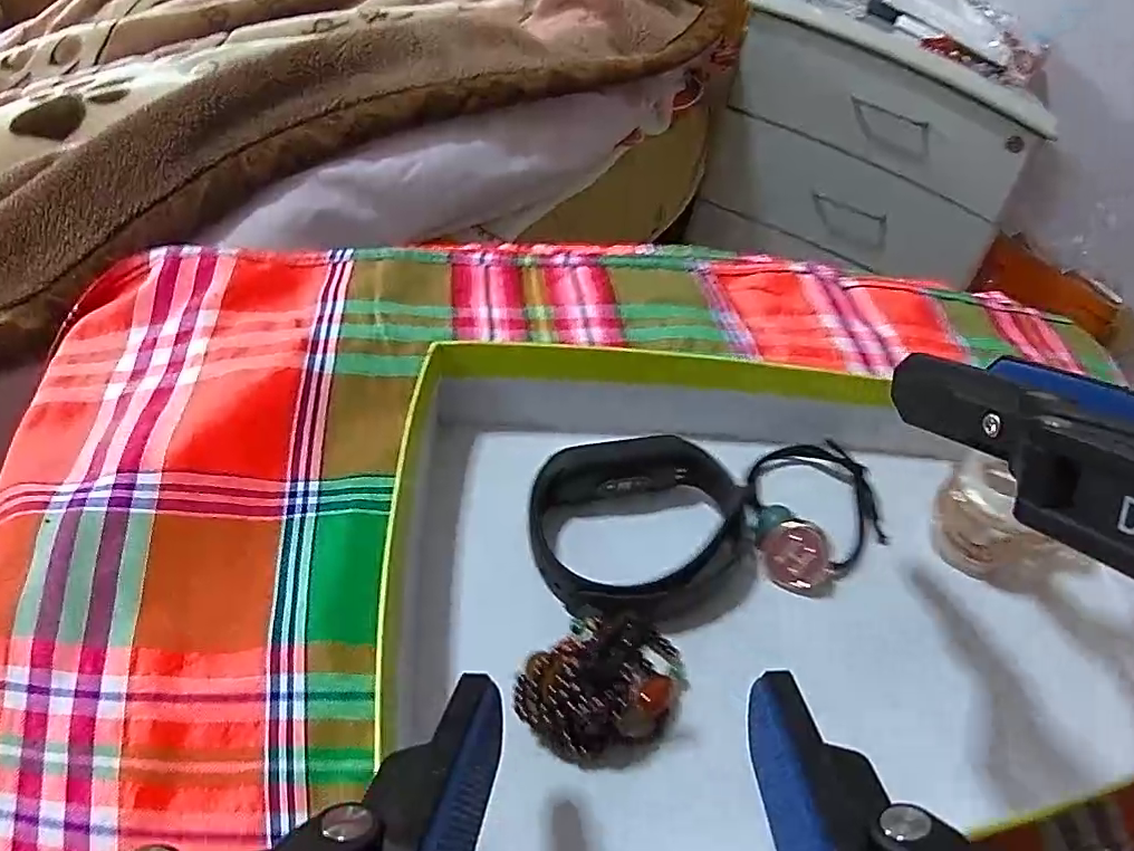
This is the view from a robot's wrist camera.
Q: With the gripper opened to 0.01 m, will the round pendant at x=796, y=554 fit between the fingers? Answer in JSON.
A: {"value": false}
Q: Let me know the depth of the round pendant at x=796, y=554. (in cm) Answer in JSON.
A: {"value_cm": 19.7}
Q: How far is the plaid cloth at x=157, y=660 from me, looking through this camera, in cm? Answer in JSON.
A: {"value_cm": 14.8}
